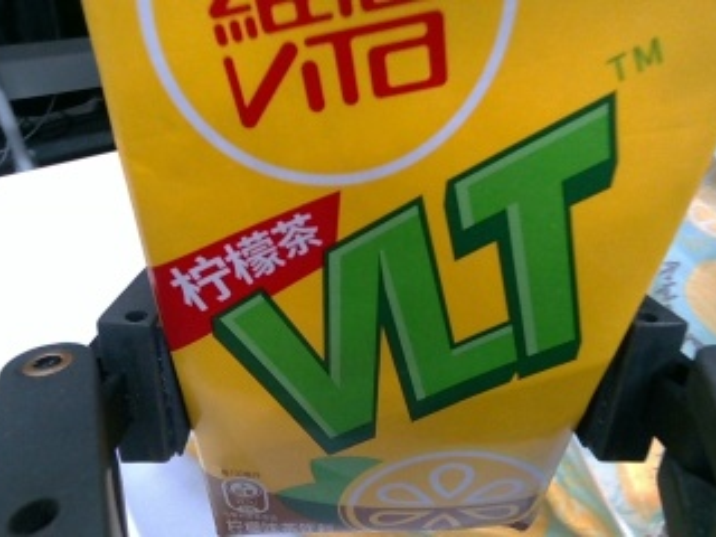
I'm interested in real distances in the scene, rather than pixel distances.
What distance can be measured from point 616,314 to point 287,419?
0.165 feet

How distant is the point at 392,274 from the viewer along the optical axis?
6.1cm

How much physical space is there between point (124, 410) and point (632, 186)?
76mm

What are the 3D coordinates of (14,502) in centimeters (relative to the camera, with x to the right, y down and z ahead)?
(-3.4, 2.3, 4.6)

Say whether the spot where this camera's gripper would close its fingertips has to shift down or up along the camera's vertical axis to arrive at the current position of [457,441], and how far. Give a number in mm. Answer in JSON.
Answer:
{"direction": "down", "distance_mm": 27}

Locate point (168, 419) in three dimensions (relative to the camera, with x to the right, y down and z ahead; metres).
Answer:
(-0.031, 0.024, 0.077)

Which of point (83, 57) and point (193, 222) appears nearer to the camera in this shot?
point (193, 222)

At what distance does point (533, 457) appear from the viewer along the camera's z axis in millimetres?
87

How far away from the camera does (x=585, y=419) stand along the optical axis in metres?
0.09

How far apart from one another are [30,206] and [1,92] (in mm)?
1299

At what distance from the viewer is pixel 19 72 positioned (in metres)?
1.31

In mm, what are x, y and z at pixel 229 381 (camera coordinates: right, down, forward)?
(-19, 17, 72)

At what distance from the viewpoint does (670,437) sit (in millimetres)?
73

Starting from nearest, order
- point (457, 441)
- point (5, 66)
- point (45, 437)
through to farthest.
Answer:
point (45, 437) → point (457, 441) → point (5, 66)

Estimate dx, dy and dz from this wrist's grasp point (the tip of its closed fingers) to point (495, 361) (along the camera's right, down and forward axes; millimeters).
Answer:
(15, 12, -40)

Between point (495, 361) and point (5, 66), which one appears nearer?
point (495, 361)

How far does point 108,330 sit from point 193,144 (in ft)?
0.12

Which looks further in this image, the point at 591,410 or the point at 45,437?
the point at 591,410

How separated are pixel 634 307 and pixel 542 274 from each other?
0.02 metres

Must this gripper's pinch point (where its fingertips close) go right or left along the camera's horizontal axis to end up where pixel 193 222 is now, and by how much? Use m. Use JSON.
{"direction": "left", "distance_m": 0.025}

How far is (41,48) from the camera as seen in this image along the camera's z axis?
4.308 feet

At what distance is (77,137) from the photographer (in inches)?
64.21

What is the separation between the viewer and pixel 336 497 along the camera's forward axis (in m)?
0.09

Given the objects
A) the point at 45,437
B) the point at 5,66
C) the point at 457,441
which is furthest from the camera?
the point at 5,66

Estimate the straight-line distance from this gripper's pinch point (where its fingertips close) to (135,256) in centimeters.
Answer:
25.5

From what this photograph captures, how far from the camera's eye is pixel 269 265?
0.198 feet
